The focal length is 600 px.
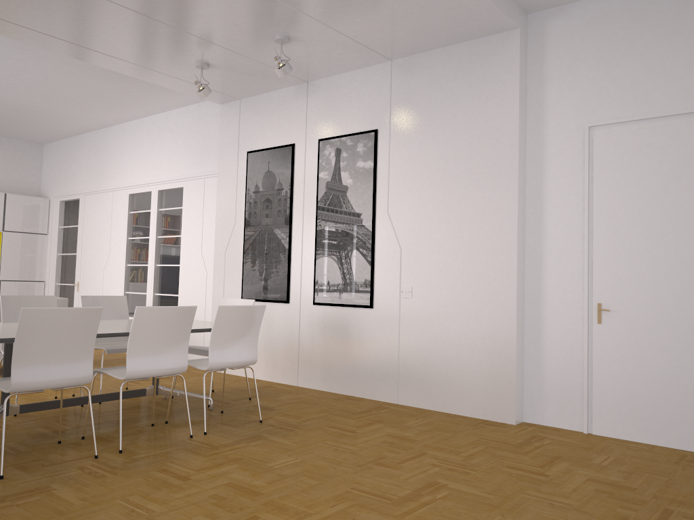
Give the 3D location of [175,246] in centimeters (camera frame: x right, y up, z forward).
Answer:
(-237, 2, 832)

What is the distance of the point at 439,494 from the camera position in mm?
3206

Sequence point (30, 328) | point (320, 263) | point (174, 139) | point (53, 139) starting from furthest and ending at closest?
point (53, 139) > point (174, 139) > point (320, 263) > point (30, 328)

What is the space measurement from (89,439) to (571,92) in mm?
4521

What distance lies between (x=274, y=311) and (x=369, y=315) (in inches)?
51.8

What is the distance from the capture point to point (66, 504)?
9.56ft

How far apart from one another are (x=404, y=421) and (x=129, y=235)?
230 inches

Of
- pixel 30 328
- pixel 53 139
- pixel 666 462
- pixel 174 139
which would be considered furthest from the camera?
pixel 53 139

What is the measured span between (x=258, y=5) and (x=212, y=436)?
3344 mm

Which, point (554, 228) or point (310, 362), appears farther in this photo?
point (310, 362)

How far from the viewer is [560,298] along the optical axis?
4897 mm

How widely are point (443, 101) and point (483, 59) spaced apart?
19.6 inches

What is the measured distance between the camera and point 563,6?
504cm

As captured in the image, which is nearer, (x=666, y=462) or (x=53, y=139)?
(x=666, y=462)

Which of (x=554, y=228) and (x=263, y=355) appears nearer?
(x=554, y=228)

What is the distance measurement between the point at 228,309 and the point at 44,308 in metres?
1.34

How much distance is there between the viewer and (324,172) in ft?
20.9

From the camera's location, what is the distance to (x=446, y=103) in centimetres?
550

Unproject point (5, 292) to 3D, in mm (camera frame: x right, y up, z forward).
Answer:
(-5741, -763, 10089)

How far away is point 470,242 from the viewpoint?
526 centimetres

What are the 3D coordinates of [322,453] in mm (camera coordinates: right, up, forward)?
(-161, -1345, 3921)

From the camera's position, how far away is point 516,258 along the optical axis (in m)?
4.99

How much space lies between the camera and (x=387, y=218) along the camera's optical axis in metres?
5.84
